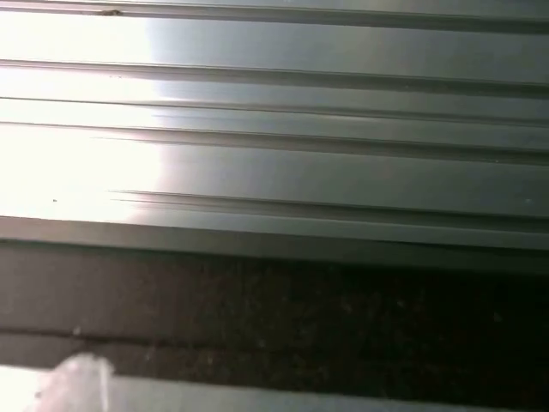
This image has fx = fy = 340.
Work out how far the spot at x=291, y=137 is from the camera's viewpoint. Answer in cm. 20.7 cm
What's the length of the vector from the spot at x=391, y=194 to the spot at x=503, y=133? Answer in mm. 75 mm
